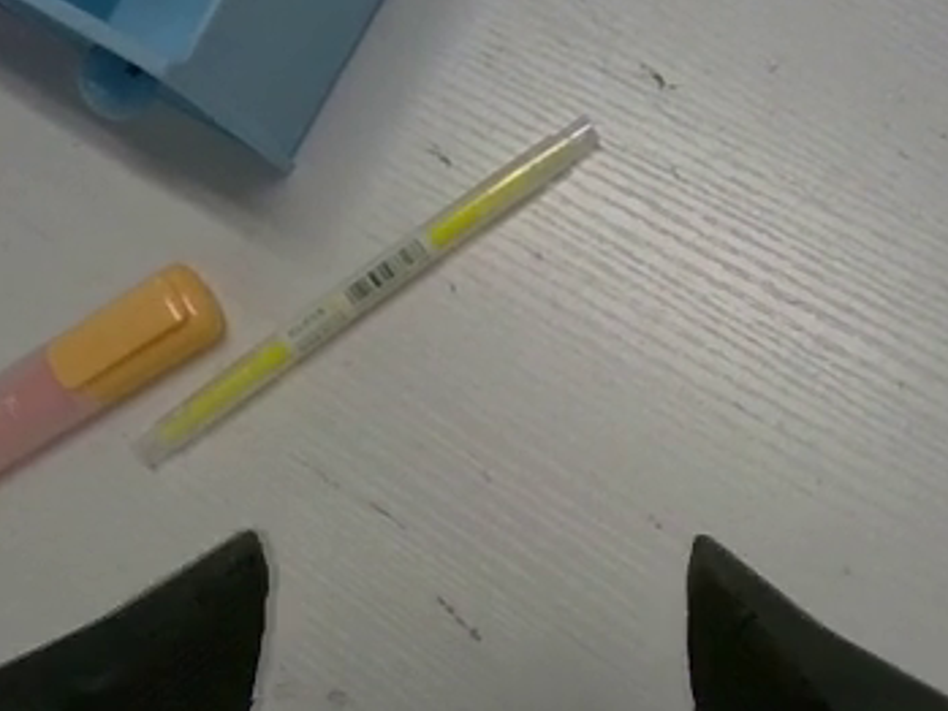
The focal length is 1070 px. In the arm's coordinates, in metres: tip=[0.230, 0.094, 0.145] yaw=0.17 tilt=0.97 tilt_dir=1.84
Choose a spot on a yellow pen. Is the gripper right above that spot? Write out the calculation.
Yellow pen: at (558, 153)
Where the gripper would land: (568, 542)
Offset right in the picture ~ -0.002 m
Offset up in the picture ~ 0.104 m
Picture right, in the arm's axes = (cos(yaw), sin(yaw)) = (cos(0.17), sin(0.17)) = (0.986, 0.169)
Picture up, in the arm's axes = (-sin(yaw), cos(yaw)) = (-0.169, 0.986)
Move = offset right * picture right + offset up * picture up = -0.002 * (0.986, 0.169) + 0.104 * (-0.169, 0.986) = (-0.020, 0.102) m
Goal = tip + move = (0.230, 0.094) + (-0.020, 0.102) = (0.210, 0.196) m
Distance to move = sqrt((-0.020)**2 + 0.102**2) = 0.104 m
Lined up (within 0.02 m)? 0.104 >= 0.02, so no
